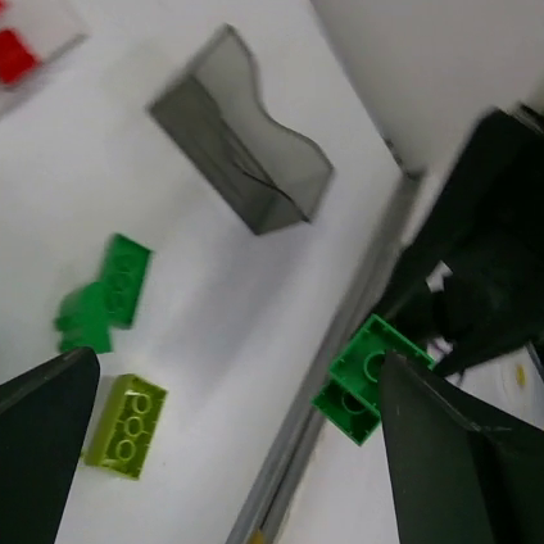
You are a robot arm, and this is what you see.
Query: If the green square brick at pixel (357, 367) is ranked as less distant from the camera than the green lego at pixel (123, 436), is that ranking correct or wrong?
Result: correct
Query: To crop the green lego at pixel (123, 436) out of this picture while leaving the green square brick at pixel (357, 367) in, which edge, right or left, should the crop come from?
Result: left
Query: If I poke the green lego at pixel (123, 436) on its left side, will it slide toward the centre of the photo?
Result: yes
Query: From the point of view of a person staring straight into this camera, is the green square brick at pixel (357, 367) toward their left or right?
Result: left
